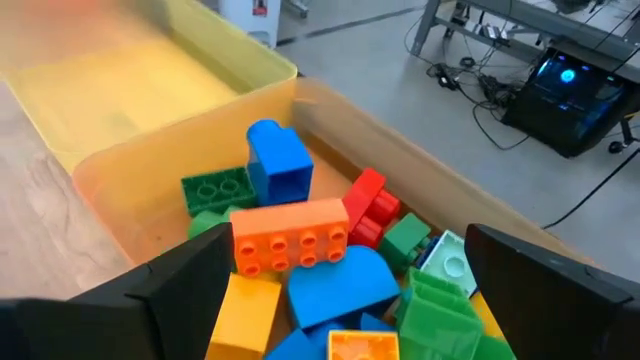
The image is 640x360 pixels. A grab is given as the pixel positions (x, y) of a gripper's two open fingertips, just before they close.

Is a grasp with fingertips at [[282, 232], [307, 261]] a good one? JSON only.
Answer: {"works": false, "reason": "too_narrow"}

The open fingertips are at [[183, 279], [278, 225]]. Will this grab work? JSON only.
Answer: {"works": false, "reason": "finger_hits_object"}

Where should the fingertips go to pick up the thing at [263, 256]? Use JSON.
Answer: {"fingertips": [[228, 302], [239, 208]]}

